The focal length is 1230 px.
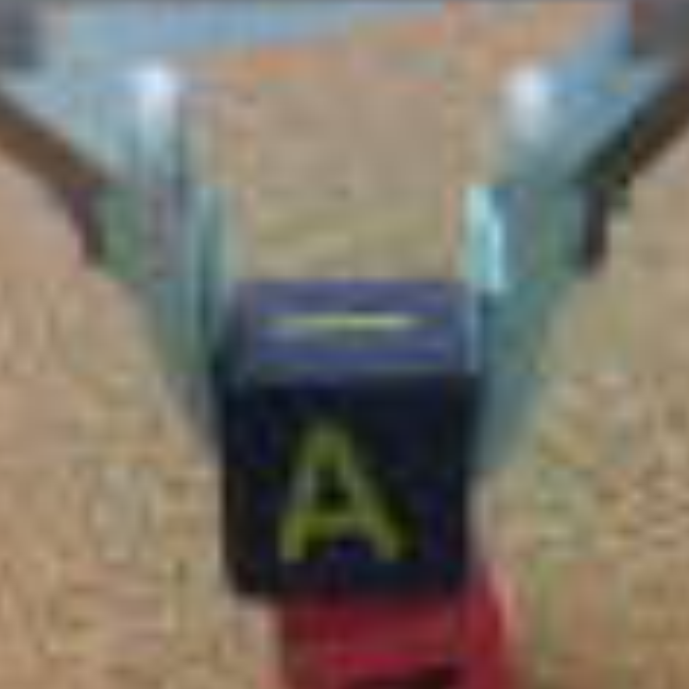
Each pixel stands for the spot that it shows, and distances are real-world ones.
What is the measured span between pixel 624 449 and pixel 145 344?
0.132 metres

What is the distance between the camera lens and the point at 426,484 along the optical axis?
185 millimetres

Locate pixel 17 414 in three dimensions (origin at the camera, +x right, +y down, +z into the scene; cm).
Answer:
(-8.1, 1.8, 30.8)

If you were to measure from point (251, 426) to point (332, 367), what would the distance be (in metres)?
0.015

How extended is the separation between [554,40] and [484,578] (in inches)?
12.77

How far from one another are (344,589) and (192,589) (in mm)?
63

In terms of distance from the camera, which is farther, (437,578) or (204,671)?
(204,671)

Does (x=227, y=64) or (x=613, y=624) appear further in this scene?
(x=227, y=64)

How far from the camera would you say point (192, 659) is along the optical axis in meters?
0.229

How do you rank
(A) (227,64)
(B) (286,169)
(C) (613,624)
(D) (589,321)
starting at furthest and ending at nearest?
(A) (227,64) > (B) (286,169) > (D) (589,321) > (C) (613,624)

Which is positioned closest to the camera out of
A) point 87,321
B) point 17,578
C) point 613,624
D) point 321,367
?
point 321,367

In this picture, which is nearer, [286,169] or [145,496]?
[145,496]

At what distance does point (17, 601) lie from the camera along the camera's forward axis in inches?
9.87

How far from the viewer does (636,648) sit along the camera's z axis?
21.6cm

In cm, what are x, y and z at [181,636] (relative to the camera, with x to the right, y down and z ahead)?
(-3.1, 5.6, 23.5)

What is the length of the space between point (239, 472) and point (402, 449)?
2.5cm

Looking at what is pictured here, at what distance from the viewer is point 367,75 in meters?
0.465

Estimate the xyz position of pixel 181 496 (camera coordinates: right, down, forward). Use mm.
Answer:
(-36, 34, 271)

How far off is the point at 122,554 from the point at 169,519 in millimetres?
13

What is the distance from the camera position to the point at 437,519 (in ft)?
0.616

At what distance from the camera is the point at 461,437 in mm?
182

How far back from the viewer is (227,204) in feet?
1.282

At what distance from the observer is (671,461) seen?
0.844 feet
